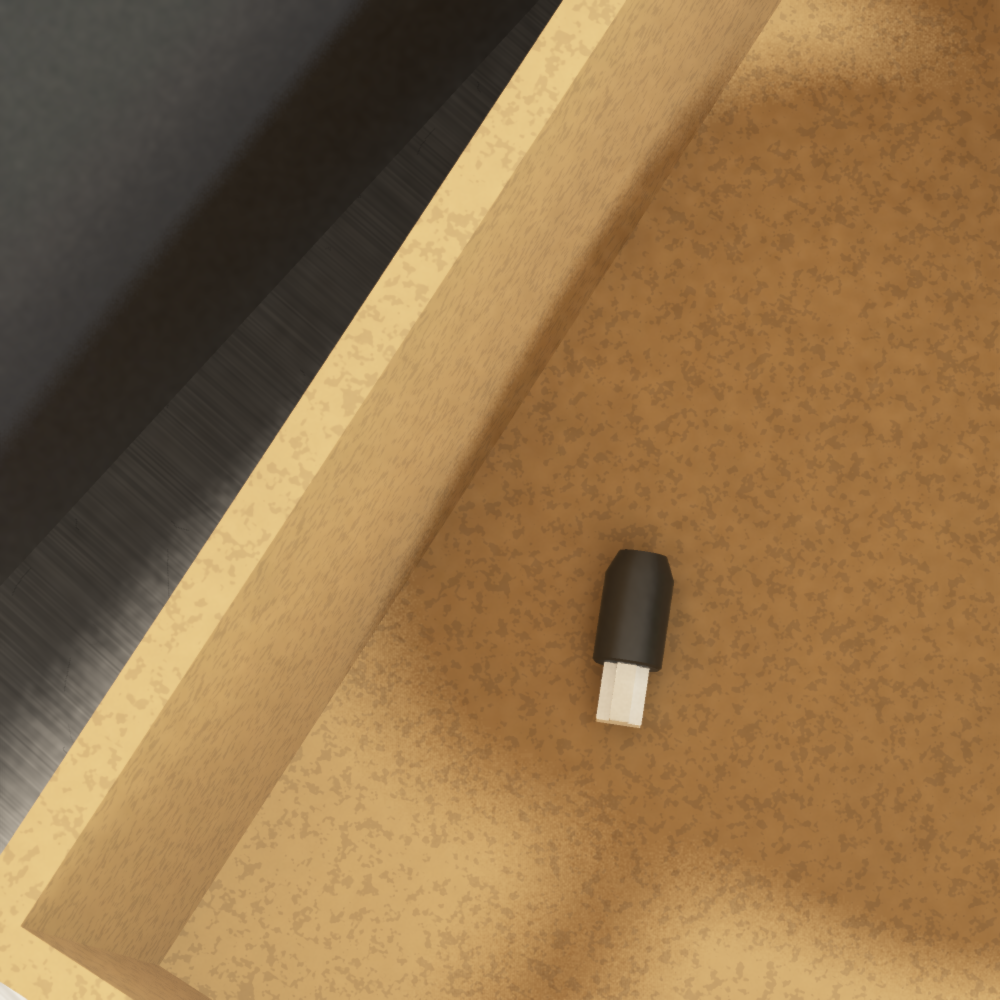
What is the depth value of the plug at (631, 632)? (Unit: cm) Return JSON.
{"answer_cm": 78.0}
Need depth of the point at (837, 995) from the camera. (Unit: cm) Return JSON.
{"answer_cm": 77.7}
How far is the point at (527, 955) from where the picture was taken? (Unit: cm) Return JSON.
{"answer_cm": 77.9}
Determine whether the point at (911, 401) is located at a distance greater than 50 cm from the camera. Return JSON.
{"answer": true}
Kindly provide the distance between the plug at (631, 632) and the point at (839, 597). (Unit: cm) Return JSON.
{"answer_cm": 5.8}
